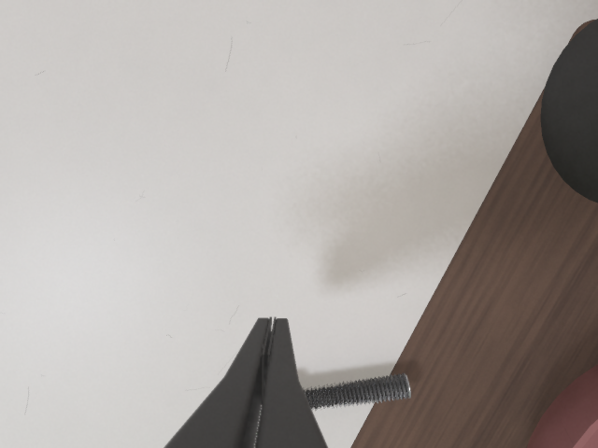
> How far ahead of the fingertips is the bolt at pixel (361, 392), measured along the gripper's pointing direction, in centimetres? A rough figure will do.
3
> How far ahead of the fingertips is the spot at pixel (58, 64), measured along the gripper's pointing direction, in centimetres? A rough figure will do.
4
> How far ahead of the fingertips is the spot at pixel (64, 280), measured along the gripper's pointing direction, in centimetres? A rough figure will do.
4
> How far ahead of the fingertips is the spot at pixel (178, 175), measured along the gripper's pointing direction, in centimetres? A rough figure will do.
5
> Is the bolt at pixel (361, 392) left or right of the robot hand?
right
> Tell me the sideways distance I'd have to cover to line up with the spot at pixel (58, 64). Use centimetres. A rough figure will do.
left 10
